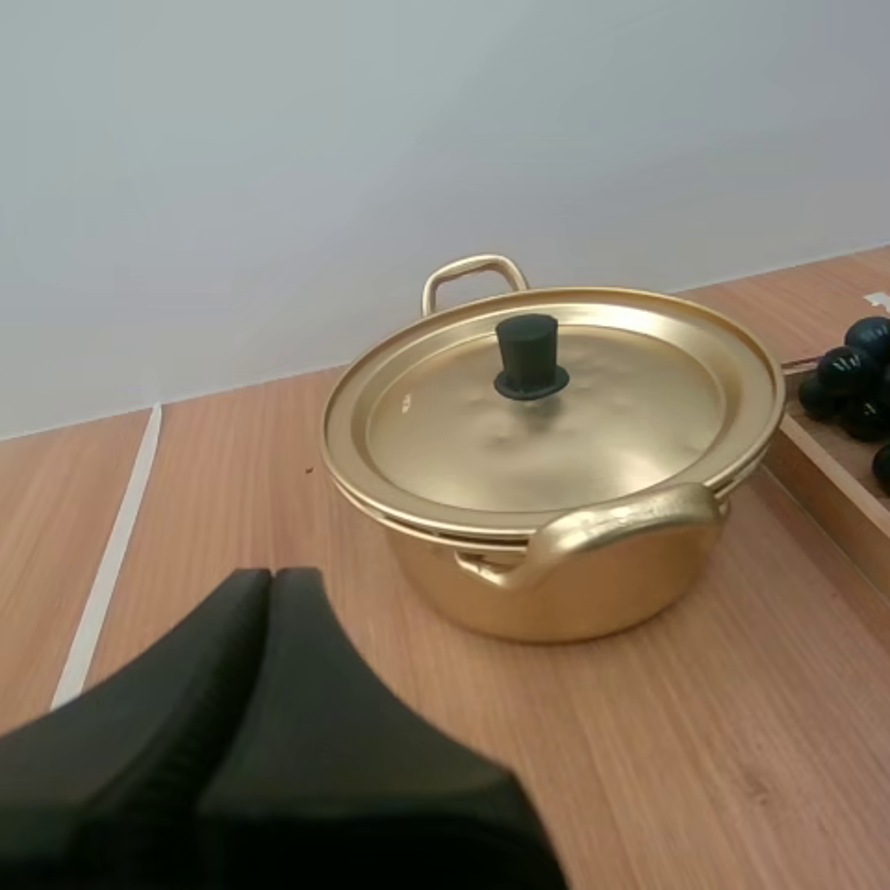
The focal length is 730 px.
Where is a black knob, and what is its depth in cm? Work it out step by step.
Location: (529, 375)
Endpoints: (532, 314), (532, 399)
Size in the image = 399 - 314 = 85 px
Actual size ~ 3.2 cm
Distance from the camera = focal length * actual size / size in the image = 730 * 3.2 / 85 = 27.5 cm
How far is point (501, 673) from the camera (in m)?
0.27
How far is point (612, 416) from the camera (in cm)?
25.4
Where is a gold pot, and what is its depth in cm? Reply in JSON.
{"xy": [546, 468], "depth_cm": 24.2}
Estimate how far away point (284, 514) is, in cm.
37.6
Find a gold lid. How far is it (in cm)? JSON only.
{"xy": [670, 399], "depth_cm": 25.9}
